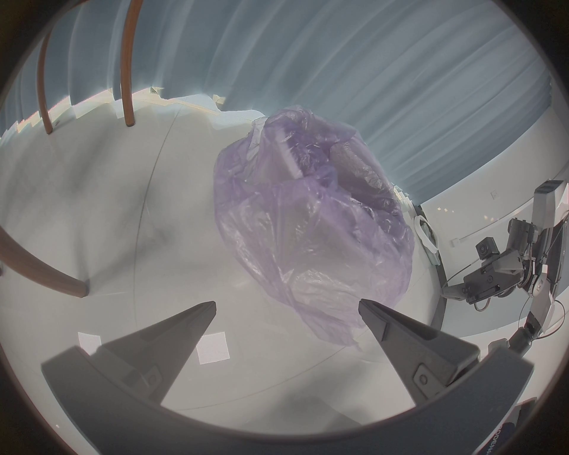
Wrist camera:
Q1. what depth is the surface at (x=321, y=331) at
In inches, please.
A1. 12.3

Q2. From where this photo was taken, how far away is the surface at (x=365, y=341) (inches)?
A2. 14.3

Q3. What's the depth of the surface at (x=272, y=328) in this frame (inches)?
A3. 10.5

